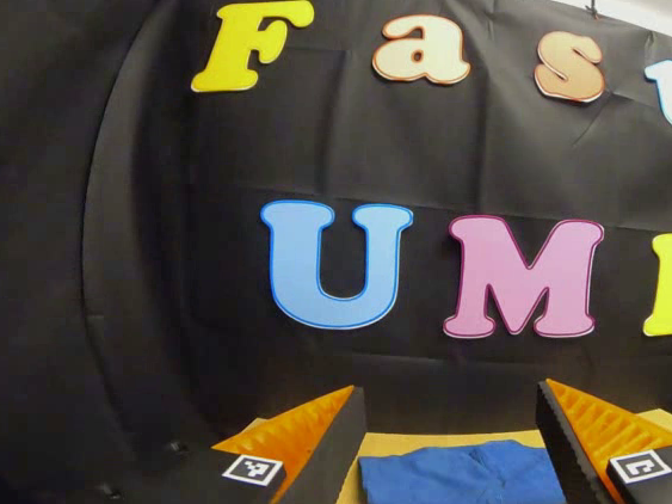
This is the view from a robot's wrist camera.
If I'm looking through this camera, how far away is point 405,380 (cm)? 83.1 cm
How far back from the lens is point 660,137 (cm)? 67.0 cm
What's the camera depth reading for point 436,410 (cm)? 82.1 cm
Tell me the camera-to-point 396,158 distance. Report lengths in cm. 81.4 cm
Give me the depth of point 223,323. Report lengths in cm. 90.4 cm
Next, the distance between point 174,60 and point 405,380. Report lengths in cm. 113.3 cm
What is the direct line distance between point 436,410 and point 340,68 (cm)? 95.8 cm
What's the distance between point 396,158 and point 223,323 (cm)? 60.5 cm
